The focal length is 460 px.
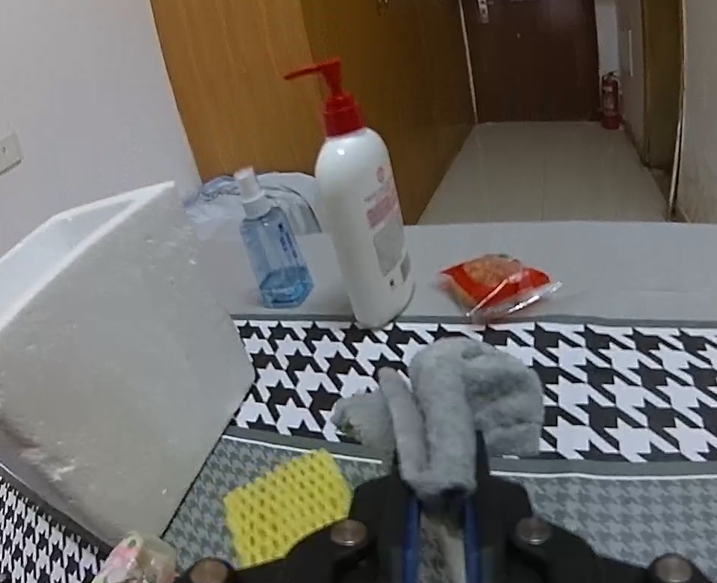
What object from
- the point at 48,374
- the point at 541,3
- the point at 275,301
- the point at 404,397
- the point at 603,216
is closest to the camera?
the point at 404,397

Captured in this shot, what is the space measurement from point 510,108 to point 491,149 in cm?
75.1

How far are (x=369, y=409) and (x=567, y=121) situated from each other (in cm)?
384.6

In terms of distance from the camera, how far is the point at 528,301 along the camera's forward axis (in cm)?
31.8

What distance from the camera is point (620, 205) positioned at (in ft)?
6.379

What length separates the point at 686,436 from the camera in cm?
19.8

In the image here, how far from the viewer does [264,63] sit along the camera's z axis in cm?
132.4

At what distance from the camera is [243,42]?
1.303 m

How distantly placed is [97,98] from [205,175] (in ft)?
1.852

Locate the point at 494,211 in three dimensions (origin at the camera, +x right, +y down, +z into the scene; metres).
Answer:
(0.653, -0.400, 2.152)

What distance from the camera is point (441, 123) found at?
2609 millimetres

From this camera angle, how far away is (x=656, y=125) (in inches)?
83.06

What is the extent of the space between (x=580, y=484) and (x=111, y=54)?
164.2 cm

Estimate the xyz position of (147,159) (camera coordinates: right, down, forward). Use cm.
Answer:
(-74.3, -45.7, 142.3)

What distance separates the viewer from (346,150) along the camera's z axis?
295 millimetres

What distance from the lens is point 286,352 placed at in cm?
36.4

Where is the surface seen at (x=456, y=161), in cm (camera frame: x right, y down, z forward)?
(62.3, -86.0, 288.2)

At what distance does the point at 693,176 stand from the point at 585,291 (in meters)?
1.656

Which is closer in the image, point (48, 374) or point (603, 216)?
point (48, 374)

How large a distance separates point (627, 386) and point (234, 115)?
5.016 feet

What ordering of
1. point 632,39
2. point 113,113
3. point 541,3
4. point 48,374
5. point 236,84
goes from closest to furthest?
point 48,374
point 113,113
point 236,84
point 632,39
point 541,3

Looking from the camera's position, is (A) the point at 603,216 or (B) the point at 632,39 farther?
(B) the point at 632,39

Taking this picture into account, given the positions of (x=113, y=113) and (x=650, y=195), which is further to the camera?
(x=650, y=195)
